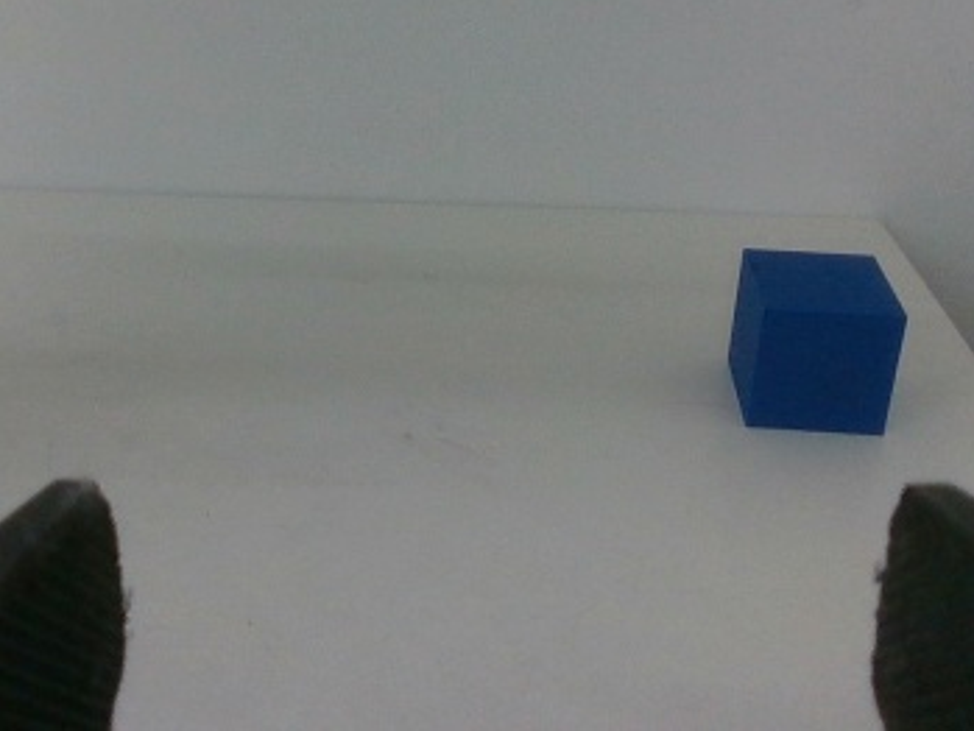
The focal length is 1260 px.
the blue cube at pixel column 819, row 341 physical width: 6.2 centimetres
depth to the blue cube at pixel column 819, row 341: 46.8 centimetres
